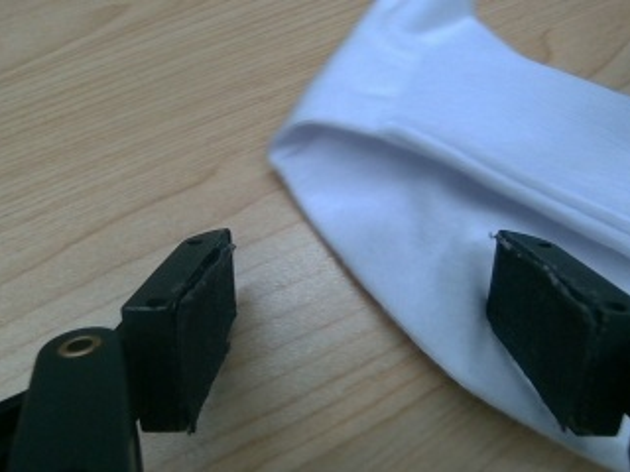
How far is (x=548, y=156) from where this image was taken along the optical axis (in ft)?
0.403

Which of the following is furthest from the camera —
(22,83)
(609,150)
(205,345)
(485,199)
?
(22,83)

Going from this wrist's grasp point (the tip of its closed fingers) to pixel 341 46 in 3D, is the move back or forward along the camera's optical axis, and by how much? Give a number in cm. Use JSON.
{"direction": "forward", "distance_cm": 3.0}

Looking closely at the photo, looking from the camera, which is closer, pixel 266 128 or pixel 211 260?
pixel 211 260

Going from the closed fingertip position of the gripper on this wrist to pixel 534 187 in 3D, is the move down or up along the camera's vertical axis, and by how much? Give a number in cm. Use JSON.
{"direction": "up", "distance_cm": 1.9}

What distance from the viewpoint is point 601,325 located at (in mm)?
61

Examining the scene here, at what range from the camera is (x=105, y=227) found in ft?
0.390

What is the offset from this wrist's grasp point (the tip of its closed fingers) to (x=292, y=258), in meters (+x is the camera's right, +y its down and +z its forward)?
(-0.017, -0.002, 0.000)

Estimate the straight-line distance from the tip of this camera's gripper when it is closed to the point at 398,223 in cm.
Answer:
1.8

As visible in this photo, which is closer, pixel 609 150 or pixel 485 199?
pixel 485 199

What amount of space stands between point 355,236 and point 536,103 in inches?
3.05

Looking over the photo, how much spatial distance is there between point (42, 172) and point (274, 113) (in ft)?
0.238

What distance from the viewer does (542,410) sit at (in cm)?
9.2

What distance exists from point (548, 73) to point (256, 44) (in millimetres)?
102

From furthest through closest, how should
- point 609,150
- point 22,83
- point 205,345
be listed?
1. point 22,83
2. point 609,150
3. point 205,345

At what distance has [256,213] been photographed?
0.396 feet

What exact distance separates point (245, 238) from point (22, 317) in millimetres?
58

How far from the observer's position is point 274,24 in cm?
16.3

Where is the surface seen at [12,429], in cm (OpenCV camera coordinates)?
(-4.3, 2.8, 6.1)

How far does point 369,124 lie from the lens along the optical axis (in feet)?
0.339

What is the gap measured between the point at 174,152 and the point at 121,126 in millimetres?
22

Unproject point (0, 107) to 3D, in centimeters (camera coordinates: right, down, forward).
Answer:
(-10.4, -4.3, 14.2)

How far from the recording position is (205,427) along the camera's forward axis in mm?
94

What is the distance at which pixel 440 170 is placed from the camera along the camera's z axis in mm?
107

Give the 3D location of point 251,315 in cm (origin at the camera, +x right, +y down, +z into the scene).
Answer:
(-1.6, 2.0, 10.6)

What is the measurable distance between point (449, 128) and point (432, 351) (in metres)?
0.057
